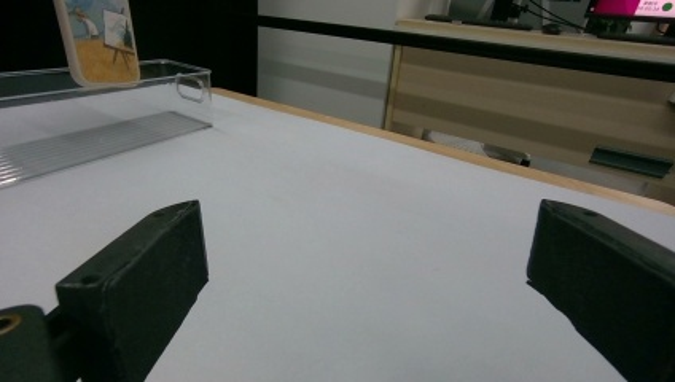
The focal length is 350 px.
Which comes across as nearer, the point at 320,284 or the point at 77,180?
the point at 320,284

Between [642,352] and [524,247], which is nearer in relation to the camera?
[642,352]

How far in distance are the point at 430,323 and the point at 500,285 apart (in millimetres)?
67

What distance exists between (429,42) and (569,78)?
524 mm

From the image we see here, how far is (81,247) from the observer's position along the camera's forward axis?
23.8 cm

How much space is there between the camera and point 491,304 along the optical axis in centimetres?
21.8

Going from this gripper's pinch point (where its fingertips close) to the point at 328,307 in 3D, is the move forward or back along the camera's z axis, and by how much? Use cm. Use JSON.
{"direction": "forward", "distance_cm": 9.4}

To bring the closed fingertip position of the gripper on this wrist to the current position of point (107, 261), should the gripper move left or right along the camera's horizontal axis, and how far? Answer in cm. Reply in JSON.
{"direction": "left", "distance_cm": 5.0}

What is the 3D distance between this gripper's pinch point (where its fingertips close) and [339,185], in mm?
237

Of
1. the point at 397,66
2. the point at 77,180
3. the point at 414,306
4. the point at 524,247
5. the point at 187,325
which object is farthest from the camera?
the point at 397,66

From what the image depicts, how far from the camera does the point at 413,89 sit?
1.490 m

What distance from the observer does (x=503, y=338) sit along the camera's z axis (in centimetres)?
19.6

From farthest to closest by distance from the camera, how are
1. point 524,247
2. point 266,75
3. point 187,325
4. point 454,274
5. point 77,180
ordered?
point 266,75 → point 77,180 → point 524,247 → point 454,274 → point 187,325

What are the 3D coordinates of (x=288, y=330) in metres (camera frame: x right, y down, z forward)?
(-0.026, 0.077, 0.191)

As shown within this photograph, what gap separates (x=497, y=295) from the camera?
226 mm

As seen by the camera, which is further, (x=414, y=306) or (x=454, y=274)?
(x=454, y=274)

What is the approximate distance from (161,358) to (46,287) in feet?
0.315

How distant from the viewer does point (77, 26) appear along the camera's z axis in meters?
0.348

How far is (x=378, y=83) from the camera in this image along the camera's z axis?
4.998 feet

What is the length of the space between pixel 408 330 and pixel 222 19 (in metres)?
1.569

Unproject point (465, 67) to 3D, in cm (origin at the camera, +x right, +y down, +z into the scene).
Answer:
(50.3, -48.0, 134.6)

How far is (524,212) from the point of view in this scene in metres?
0.325

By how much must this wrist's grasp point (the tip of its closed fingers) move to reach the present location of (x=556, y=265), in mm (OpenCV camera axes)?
(47, 12, -26)

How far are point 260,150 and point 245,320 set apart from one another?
0.834 feet

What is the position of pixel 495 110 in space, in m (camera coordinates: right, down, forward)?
(0.625, -0.314, 1.353)

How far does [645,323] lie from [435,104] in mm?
1499

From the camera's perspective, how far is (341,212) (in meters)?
0.302
